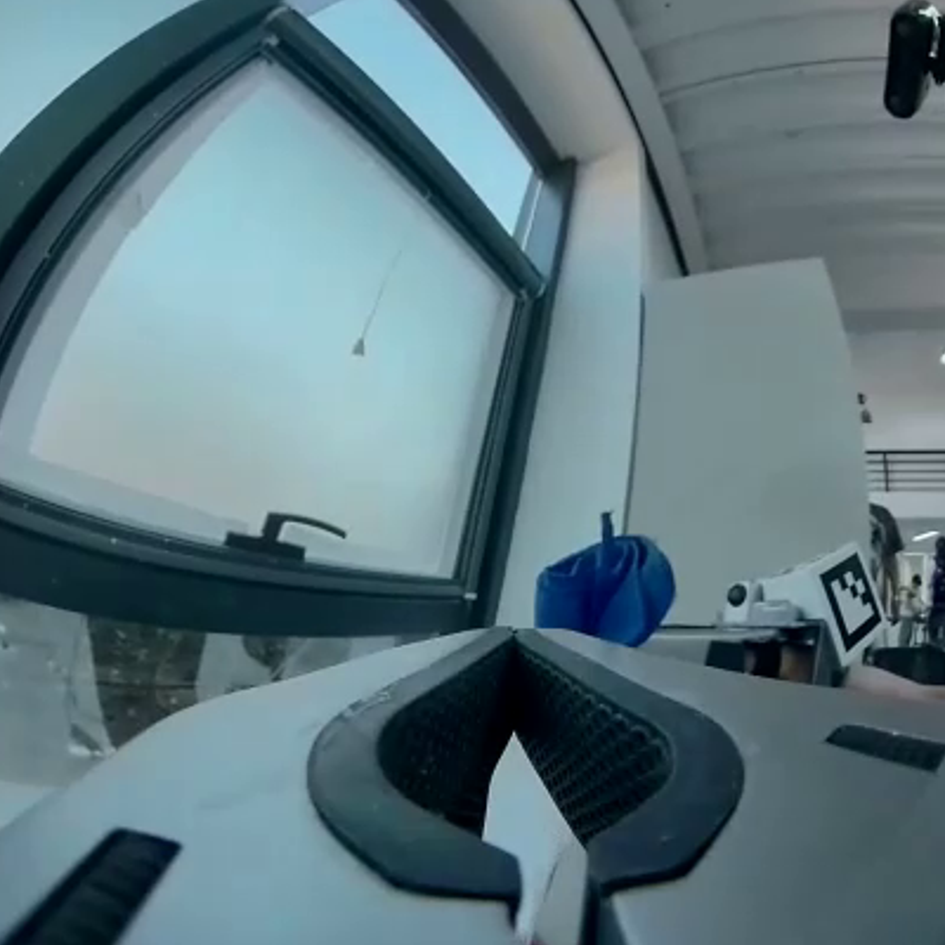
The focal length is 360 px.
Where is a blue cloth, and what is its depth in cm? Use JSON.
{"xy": [608, 591], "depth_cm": 18.2}
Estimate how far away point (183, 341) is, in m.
0.379
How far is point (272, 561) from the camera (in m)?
0.472
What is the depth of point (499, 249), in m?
0.808
